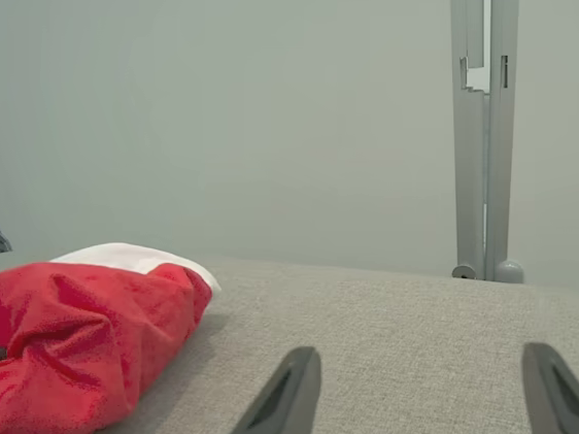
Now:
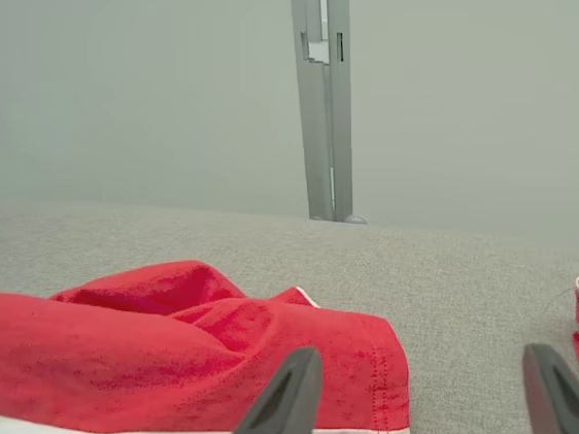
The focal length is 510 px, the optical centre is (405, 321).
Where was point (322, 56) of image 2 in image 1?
[483, 83]
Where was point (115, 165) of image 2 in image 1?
[256, 208]
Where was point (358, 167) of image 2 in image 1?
[516, 206]
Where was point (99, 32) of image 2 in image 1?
[245, 72]
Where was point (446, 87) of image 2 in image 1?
out of view
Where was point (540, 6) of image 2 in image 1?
out of view
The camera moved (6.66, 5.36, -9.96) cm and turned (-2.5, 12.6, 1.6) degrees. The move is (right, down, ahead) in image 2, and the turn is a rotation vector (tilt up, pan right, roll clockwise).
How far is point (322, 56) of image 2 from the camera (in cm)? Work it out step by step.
In image 1: (483, 83)
Lens distortion: small
Without the rotation = (483, 83) rotated by (2.5, -12.6, -1.6) degrees = (364, 57)
Shift in x = 364 - 322 = 42 px
Pixels from centre = 364 - 405 = -41 px
Depth = (focal length × move right - pixels from centre × move ahead) / shift = (510 × 6.66 - (-41) × (-9.96)) / 42 = (3396.6 - 408.36) / 42 = 2988.24 / 42 = 71.1 cm
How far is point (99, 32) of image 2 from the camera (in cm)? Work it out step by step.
In image 1: (245, 72)
Lens distortion: too large to triangulate
Depth ≈ 71.5 cm
